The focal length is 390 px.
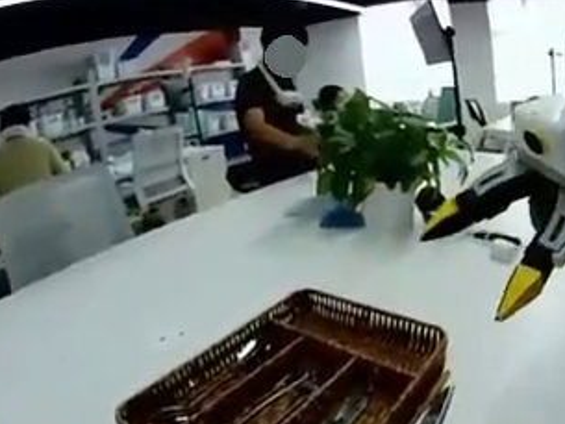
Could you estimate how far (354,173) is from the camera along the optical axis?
34.46 inches

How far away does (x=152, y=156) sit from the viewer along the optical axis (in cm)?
279.5

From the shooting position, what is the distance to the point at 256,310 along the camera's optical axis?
0.66 meters

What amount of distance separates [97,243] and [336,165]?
0.81 m

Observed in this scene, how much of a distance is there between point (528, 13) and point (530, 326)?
528.6 cm

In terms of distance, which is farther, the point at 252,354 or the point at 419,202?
the point at 419,202

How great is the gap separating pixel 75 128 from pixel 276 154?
404.5 centimetres

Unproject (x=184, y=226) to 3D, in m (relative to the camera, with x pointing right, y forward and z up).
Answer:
(-0.305, 1.195, -0.043)

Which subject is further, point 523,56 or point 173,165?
point 523,56

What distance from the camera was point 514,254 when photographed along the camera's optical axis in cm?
69.9

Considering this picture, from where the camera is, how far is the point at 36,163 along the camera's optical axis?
6.612 feet

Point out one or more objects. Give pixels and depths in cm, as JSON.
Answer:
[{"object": "brown rectangular wicker cutlery tray", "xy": [284, 402], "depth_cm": 42.9}, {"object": "green potted plant", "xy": [384, 156], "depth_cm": 82.1}, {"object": "white desk", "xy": [119, 324], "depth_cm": 66.3}]

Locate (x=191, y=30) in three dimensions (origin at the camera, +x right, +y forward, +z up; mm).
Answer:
(-1321, 5359, 2778)

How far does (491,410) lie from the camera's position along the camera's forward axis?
14.35 inches

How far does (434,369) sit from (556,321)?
0.27 m

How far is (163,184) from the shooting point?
9.491 feet

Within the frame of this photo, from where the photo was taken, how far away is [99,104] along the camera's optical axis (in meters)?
4.71

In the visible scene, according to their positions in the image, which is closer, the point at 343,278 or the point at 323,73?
the point at 343,278
